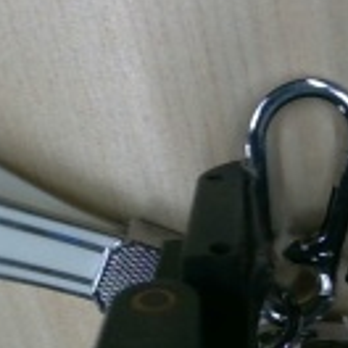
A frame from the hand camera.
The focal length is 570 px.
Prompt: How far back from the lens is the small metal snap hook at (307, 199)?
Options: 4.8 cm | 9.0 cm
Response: 9.0 cm

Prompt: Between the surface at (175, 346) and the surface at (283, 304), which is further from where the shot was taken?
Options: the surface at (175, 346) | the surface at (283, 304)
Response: the surface at (283, 304)

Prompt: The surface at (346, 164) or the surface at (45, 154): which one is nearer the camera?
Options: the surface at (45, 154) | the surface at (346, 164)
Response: the surface at (346, 164)

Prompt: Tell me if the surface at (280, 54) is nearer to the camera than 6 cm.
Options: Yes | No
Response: No

